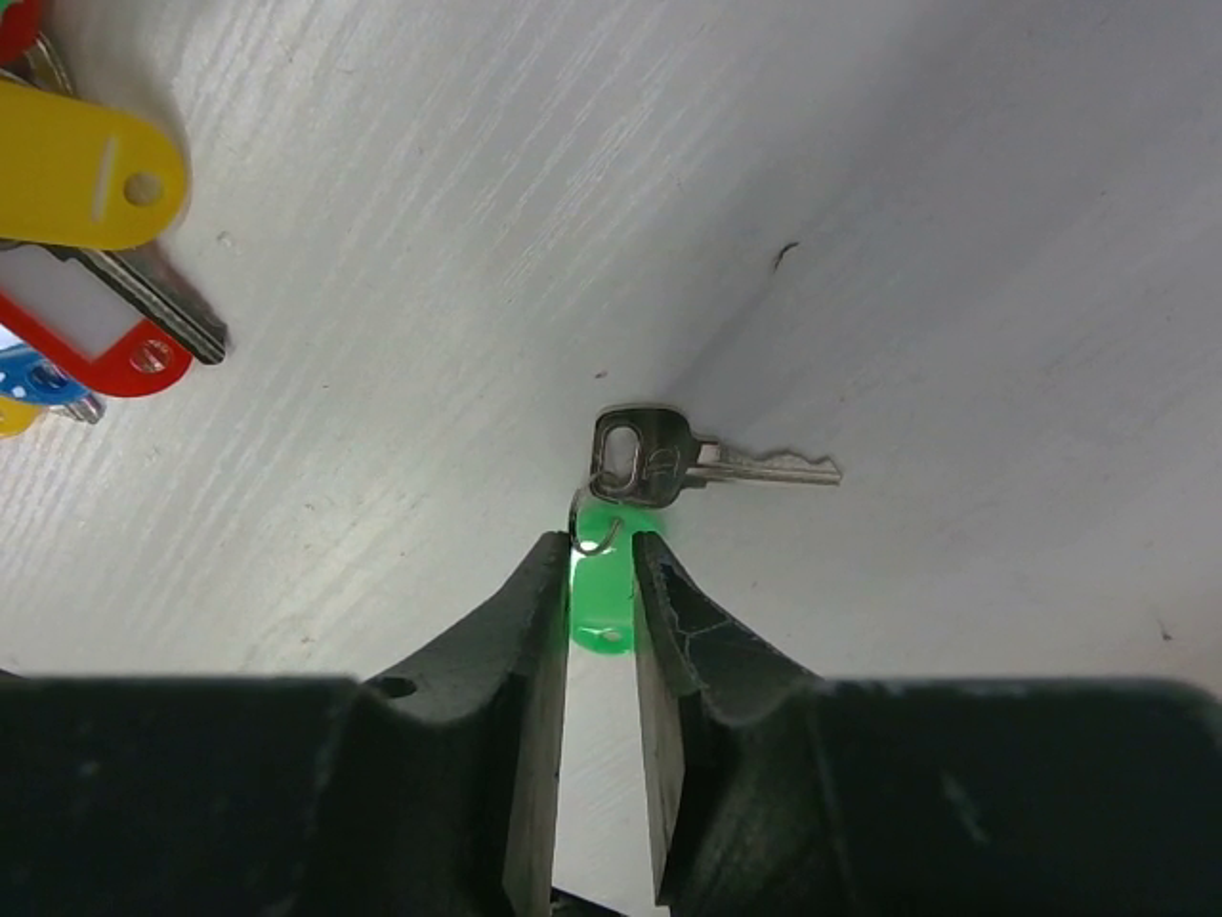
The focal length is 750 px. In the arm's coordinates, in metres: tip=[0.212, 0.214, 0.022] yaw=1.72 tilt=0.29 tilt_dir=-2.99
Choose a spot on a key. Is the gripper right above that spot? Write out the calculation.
Key: at (646, 459)
Spot straight below the gripper: (602, 512)
Gap right in the picture ≈ 0.009 m
Gap up in the picture ≈ 0.014 m
Picture right, in the arm's axes = (cos(yaw), sin(yaw)) = (cos(1.72), sin(1.72)) = (-0.149, 0.989)
Picture up, in the arm's axes = (-sin(yaw), cos(yaw)) = (-0.989, -0.149)
Move = gap right × picture right + gap up × picture up = 0.009 × (-0.149, 0.989) + 0.014 × (-0.989, -0.149) = (-0.015, 0.007) m
Target = tip + move = (0.212, 0.214) + (-0.015, 0.007) = (0.197, 0.221) m
Length of the move = √((-0.015)² + 0.007²) = 0.017 m
Lined up (within 0.02 m)? 0.017 < 0.02, so yes
